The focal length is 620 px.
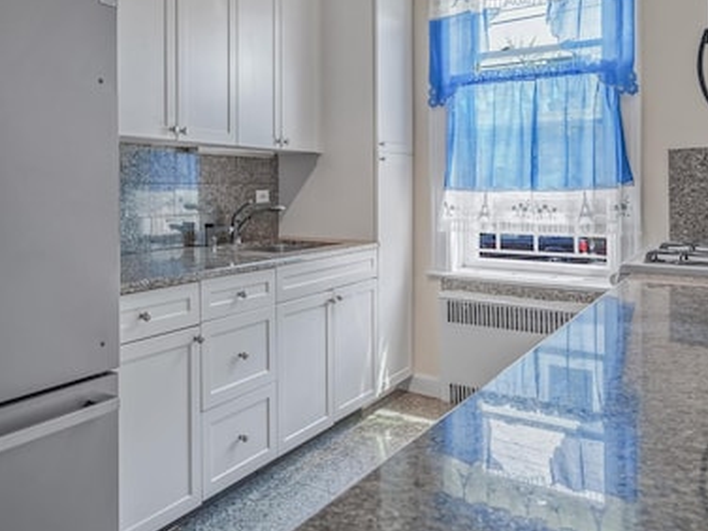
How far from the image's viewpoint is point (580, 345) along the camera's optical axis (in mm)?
1112

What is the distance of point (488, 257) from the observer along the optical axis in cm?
362

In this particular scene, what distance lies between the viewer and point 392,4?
10.8 feet

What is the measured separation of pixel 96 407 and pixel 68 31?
93 centimetres

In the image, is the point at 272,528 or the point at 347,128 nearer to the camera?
the point at 272,528

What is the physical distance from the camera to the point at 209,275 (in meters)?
2.12

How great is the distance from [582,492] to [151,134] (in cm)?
203

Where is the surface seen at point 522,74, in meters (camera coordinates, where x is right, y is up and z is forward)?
(0.85, 0.98, 3.22)

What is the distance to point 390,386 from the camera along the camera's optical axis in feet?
11.6

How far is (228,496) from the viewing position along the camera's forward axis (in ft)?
7.98

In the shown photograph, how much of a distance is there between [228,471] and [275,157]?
1793mm

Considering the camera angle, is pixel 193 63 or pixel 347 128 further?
pixel 347 128

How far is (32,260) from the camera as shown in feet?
4.38

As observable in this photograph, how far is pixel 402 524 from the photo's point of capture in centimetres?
49

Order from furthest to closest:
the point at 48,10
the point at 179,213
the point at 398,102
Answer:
the point at 398,102 > the point at 179,213 > the point at 48,10

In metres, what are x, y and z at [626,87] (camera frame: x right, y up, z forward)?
(1.26, 0.84, 3.03)

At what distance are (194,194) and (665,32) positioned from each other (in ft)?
7.64

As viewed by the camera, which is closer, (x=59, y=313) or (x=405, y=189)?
(x=59, y=313)

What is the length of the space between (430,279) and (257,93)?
4.92ft

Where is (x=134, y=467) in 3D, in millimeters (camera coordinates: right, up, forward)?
(-678, -620, 1880)

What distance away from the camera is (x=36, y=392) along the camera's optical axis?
1366 millimetres

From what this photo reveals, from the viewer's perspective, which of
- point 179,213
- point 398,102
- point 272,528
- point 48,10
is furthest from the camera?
point 398,102

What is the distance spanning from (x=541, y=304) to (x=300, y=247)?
4.00ft
